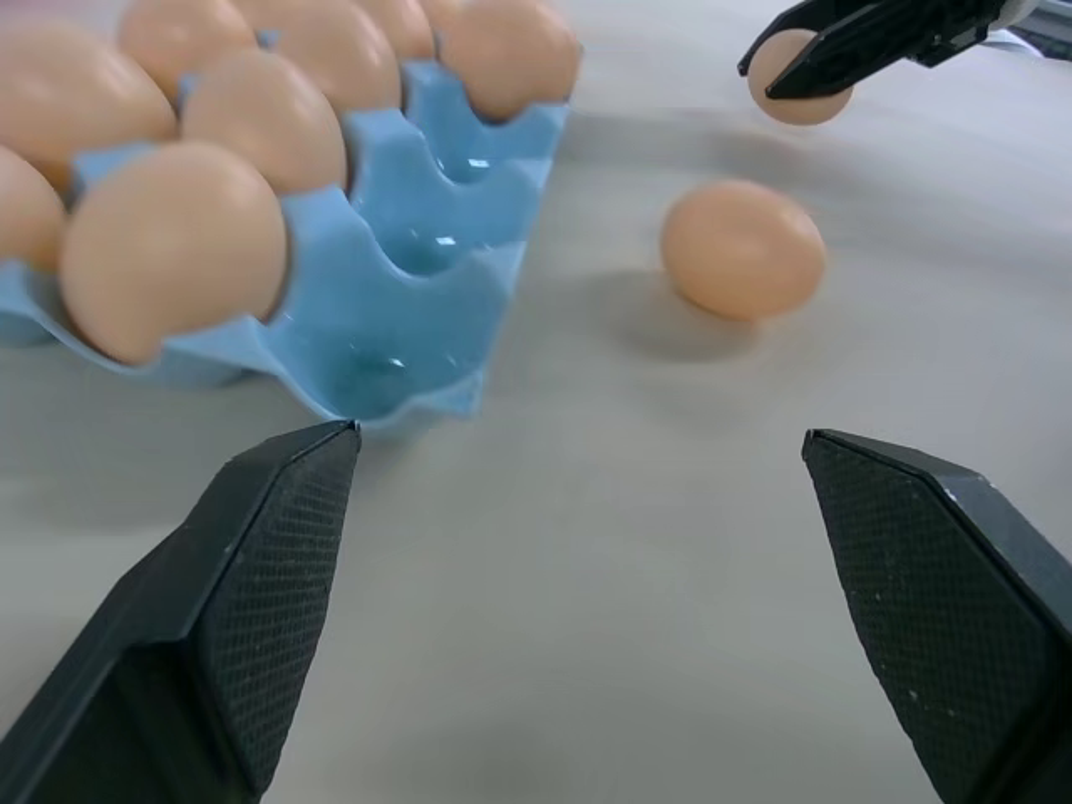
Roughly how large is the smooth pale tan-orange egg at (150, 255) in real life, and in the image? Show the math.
Real size ≈ 4.3 cm
Edge pixels: (61, 288), (280, 209)
Size in the image = √((280 - 61)² + (288 - 209)²) = 233 px
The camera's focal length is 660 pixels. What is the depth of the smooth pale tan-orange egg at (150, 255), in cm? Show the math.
Depth = focal length · real size / size in the image = 660 · 4.3 / 233 = 12.2 cm
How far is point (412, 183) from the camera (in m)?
0.181
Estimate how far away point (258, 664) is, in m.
0.066
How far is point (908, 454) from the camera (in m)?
0.082
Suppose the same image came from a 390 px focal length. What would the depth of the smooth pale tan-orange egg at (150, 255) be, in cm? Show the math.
Depth = focal length · real size / size in the image = 390 · 4.3 / 233 = 7.2 cm
